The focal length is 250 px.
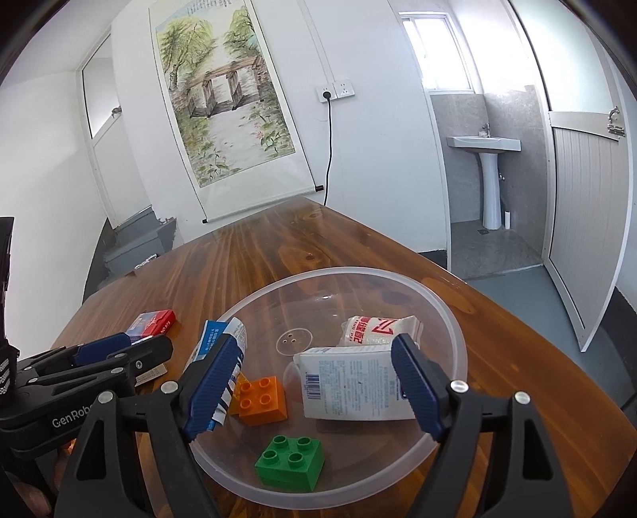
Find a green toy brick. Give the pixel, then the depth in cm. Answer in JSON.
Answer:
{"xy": [289, 463], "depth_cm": 10.0}

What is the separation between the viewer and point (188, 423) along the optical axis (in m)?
0.06

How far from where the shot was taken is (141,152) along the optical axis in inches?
48.35

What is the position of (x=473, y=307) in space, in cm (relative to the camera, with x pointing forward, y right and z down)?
(19.5, 15.1, 3.3)

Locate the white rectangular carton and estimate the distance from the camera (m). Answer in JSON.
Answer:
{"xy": [351, 385], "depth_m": 0.134}

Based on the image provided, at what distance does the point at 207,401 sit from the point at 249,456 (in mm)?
105

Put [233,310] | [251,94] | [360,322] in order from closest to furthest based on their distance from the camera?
[360,322] → [233,310] → [251,94]

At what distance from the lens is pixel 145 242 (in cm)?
137.8

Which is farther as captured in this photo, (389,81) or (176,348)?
(389,81)

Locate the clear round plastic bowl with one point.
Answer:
(458,343)

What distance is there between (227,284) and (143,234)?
1.76 m

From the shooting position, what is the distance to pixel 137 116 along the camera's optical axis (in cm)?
108.0

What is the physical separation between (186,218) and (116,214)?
986 millimetres

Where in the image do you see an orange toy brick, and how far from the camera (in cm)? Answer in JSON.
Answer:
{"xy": [262, 401], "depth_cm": 15.4}

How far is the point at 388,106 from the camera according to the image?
914 millimetres

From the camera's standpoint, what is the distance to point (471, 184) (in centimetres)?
169.1

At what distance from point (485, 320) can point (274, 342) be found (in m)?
0.20

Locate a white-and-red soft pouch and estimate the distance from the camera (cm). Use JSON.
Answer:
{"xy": [378, 329], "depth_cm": 16.4}

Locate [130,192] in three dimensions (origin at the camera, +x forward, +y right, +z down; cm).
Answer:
(150.9, -149.2, -65.0)

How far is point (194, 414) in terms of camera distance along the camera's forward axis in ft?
0.20

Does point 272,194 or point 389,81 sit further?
point 272,194

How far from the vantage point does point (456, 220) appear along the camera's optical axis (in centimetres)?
188.5
